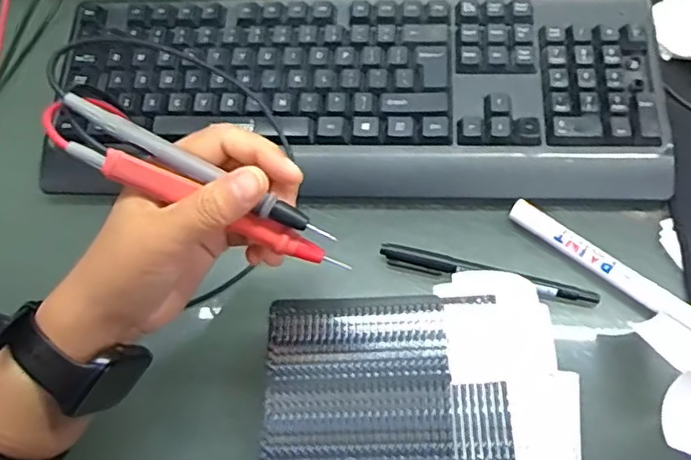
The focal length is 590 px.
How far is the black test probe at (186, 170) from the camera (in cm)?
28.3
